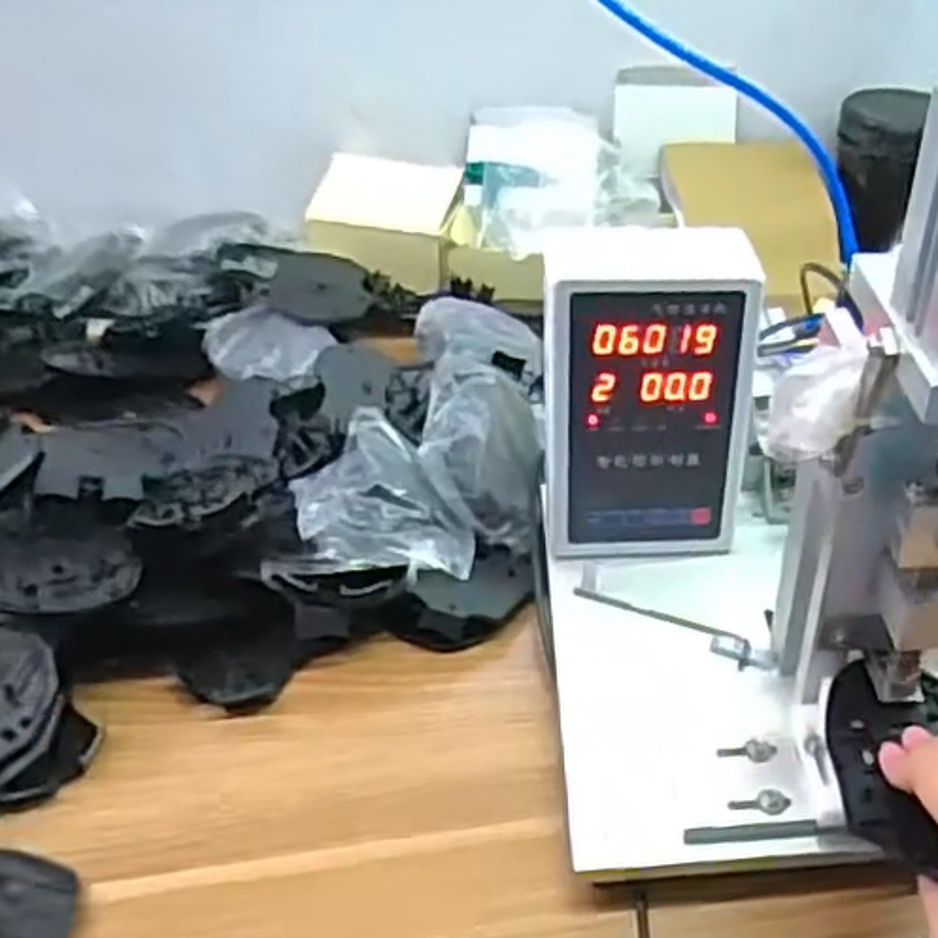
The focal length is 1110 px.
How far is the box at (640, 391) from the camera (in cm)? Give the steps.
Edges: (653, 228), (653, 555)
Real size ≈ 17.9 cm
Size in the image = 555 - 228 = 327 px
Distance from the camera = focal length · real size / size in the image = 1110 · 17.9 / 327 = 60.8 cm
